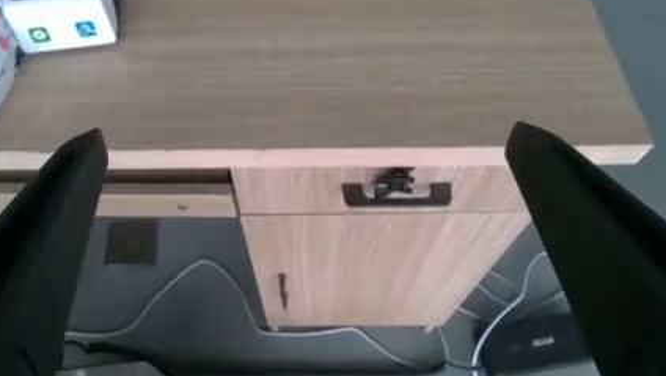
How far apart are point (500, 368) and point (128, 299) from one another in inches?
30.03

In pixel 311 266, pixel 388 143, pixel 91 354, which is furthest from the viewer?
pixel 91 354

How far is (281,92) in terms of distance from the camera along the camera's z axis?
0.487m

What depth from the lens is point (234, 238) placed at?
115.6 centimetres

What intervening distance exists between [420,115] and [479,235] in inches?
7.82

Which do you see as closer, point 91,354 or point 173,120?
point 173,120

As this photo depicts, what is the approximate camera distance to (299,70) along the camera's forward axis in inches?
19.79

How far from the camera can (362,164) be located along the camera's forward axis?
18.09 inches

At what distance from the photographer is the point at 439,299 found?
783 mm

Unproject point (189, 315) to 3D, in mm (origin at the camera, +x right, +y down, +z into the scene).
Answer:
(-302, 266, 1045)

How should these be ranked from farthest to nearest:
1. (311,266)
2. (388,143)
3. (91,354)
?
(91,354)
(311,266)
(388,143)

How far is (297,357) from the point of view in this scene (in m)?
1.023

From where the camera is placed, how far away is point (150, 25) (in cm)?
52.1

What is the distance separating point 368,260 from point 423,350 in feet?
1.608

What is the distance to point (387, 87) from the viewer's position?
0.496 m

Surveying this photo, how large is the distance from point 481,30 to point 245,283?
74.7 centimetres

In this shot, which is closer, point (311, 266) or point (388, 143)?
point (388, 143)

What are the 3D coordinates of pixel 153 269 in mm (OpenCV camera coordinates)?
(-397, 180, 1088)

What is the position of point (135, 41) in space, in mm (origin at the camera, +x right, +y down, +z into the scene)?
(-207, -154, 509)

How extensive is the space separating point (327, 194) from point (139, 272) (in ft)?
2.391

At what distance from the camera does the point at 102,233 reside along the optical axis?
3.698ft

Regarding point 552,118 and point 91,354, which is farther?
point 91,354

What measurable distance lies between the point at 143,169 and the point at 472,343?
81.9 centimetres
